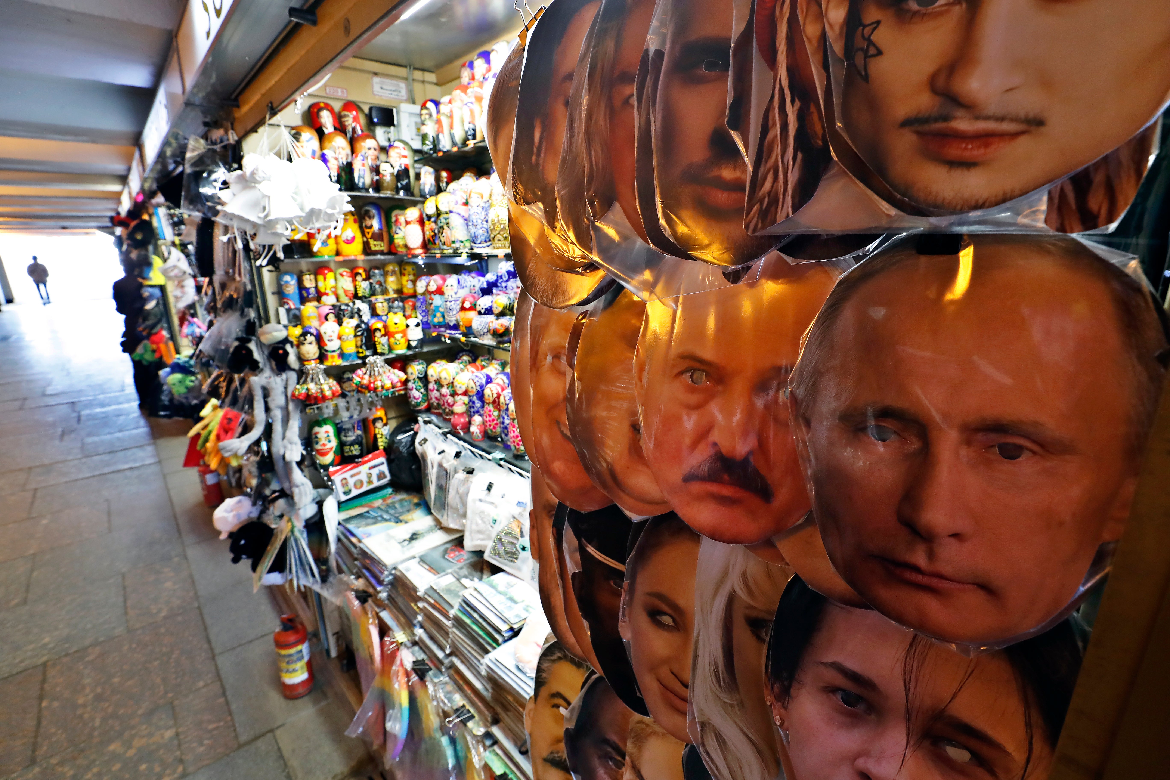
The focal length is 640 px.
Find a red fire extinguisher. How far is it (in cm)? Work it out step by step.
Pixel: (294, 657)
Opposite edges: (289, 615), (297, 698)
Span in the image = √((297 - 289)² + (698 - 615)²) = 83 px
Physical span ≈ 36.0 cm
Depth = focal length · physical span / span in the image = 640 · 36.0 / 83 = 277.6 cm
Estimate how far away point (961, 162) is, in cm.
61.1
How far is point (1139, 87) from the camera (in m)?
0.56
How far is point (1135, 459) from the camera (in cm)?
60.2
